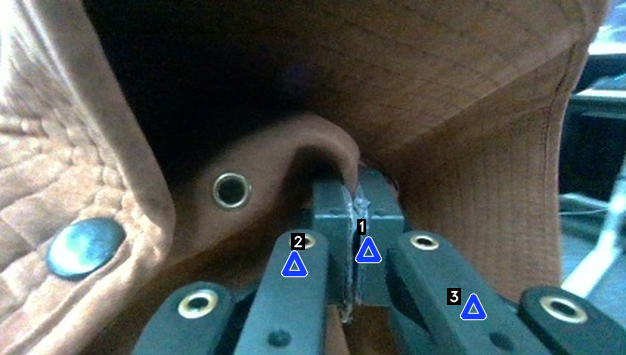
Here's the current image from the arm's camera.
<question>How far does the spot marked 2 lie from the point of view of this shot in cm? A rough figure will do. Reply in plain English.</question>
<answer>The spot marked 2 sits about 7 centimeters away.</answer>
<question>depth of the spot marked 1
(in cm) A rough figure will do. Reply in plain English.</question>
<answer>That's 9 centimeters.</answer>
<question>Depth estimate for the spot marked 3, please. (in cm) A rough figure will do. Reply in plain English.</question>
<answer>Approximately 6 centimeters.</answer>
